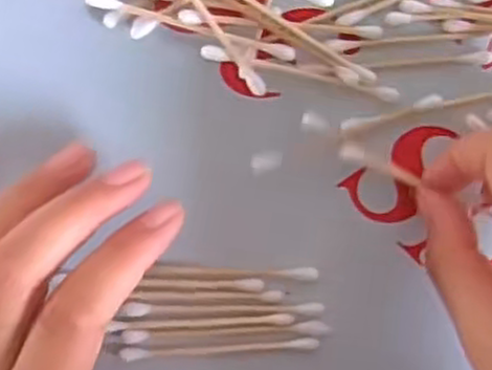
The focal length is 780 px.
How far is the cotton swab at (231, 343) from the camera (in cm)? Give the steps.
Opposite edges: (104, 347), (326, 334)
Actual size ~ 8.1 cm
Apparent size = sqrt((326 - 104)**2 + (347 - 334)**2) = 222 px
Distance = focal length * actual size / apparent size = 780 * 8.1 / 222 = 28.5 cm
